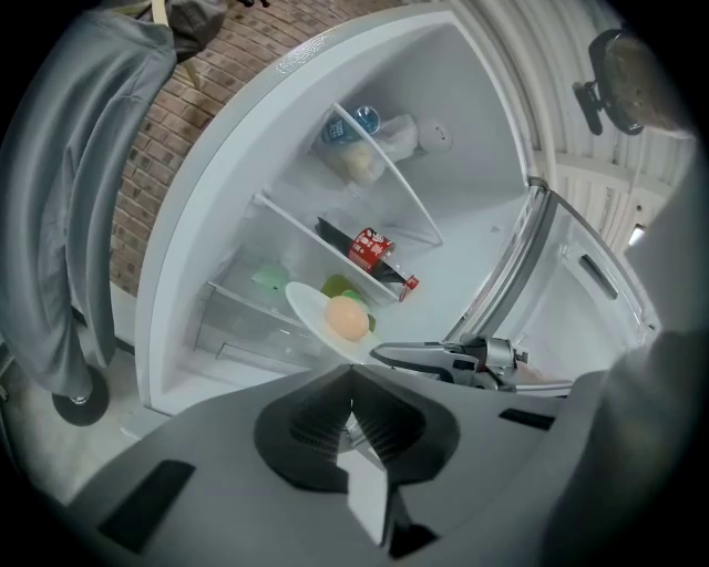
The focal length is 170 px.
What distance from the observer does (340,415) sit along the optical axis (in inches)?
3.65

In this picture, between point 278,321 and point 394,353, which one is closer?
point 394,353

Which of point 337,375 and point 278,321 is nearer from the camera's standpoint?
point 337,375

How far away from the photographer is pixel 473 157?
0.31m

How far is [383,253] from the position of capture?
0.38 meters

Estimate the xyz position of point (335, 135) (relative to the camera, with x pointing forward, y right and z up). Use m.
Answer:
(0.301, -0.038, 0.328)

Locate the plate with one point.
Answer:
(305,305)

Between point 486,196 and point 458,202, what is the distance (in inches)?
3.45

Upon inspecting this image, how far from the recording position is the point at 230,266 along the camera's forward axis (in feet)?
1.21

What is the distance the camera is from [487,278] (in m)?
0.30

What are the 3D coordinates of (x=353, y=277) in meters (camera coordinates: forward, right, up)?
(0.628, 0.006, 0.019)

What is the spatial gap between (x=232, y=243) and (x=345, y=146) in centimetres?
34.2

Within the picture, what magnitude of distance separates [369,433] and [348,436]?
39.7cm

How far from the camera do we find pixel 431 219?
366 mm

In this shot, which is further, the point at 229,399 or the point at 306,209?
the point at 306,209

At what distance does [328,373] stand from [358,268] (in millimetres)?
270

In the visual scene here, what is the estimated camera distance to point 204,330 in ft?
0.76

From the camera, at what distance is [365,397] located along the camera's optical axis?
0.09 m
